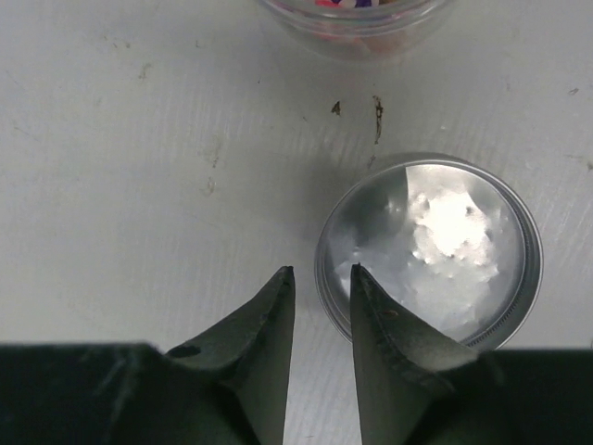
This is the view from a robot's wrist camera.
1. The surface at (514, 46) and the surface at (191, 57): distance?
12.1 cm.
2. If I'm looking through this camera, how far away is the surface at (181, 391)?
4.4 cm.
3. Relative to the surface at (514, 46), how far back does the surface at (191, 57) sit?
2.2 cm.
